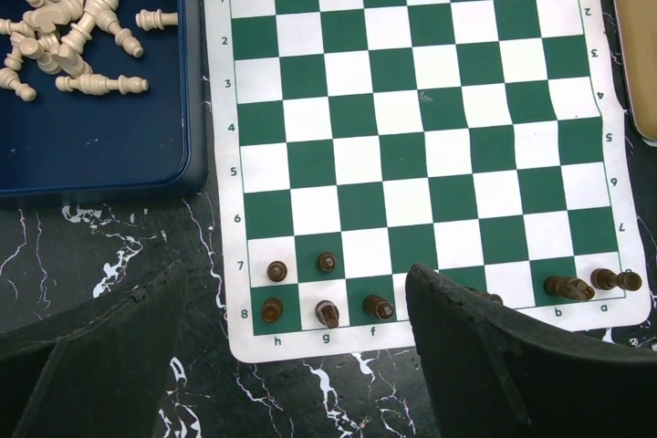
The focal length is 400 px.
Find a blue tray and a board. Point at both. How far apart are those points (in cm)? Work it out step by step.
Blue tray: at (73, 148), depth ≈ 31.0 cm
Board: at (417, 116), depth ≈ 31.9 cm
Offset across the image ≈ 27.6 cm
Depth offset = 31.9 - 31.0 = 0.9 cm
Straight-line distance = √(offset across the image² + depth offset²) = √(27.6² + 0.9²) = 27.6 cm
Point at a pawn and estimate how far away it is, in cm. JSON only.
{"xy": [5, 78], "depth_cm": 30.0}
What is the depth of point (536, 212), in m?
0.315
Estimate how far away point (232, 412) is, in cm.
29.8
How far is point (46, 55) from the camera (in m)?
0.302
